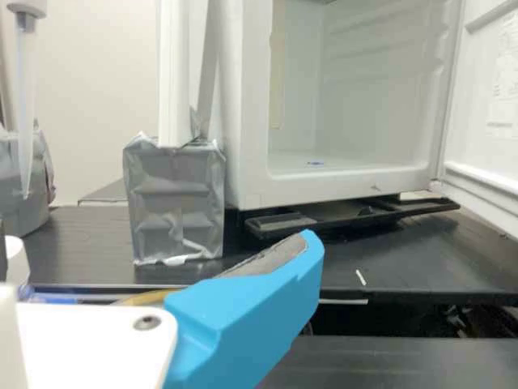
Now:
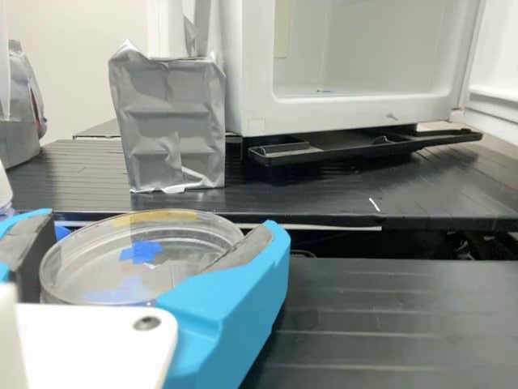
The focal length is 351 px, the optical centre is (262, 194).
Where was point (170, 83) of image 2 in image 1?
[176, 166]
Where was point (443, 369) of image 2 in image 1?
out of view
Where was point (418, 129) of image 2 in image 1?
[401, 198]
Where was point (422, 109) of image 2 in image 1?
[403, 180]
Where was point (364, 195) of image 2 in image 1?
[352, 267]
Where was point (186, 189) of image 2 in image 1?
[186, 260]
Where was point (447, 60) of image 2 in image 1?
[424, 137]
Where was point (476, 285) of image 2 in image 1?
[450, 364]
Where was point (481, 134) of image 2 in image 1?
[459, 204]
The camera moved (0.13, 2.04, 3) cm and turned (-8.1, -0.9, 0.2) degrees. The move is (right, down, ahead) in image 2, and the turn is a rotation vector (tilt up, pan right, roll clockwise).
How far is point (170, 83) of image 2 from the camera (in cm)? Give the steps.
Match in image 1: (176, 166)
Lens distortion: small
With the camera's turn undone = (176, 166) rotated by (8.1, 0.9, -0.2) degrees = (180, 116)
Shift in y = 116 - 83 = 33 px
Pixels from centre = 116 - 194 = -78 px
Depth = (focal length · move down - pixels from centre · move ahead) / shift = (351 · 2.04 - (-78) · 3) / 33 = (716.04 - (-234)) / 33 = 950.04 / 33 = 28.8 cm
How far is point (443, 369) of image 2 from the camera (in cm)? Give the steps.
Match in image 1: out of view, so can't triangulate
Depth ≈ 13.2 cm
